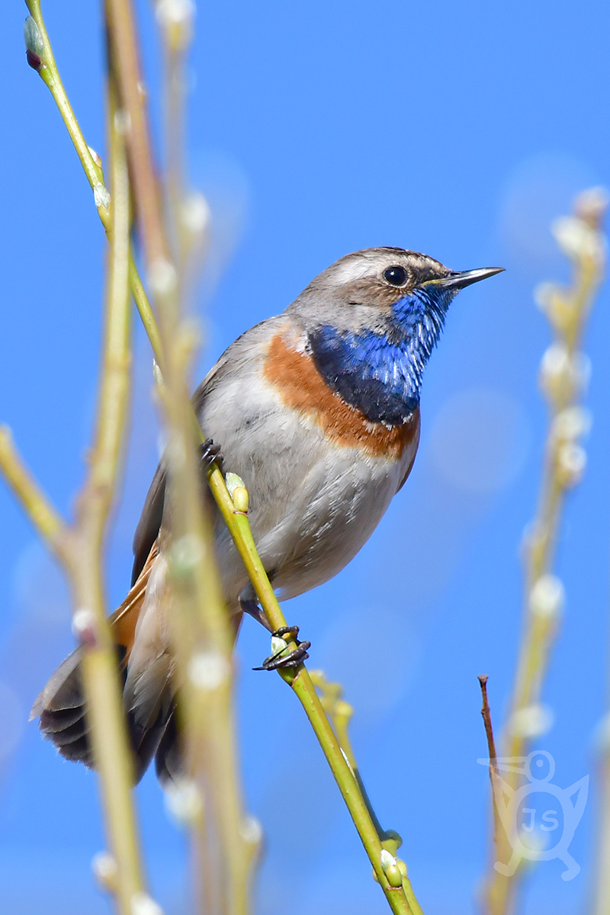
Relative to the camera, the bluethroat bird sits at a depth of 12.5 inches.
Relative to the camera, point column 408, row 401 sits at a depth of 13.1 inches.
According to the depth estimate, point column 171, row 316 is 6.4 inches from the camera.
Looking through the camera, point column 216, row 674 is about 6.3 inches away.
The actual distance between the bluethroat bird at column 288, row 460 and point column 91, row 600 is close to 6.2 inches.
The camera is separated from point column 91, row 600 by 6.4 inches.
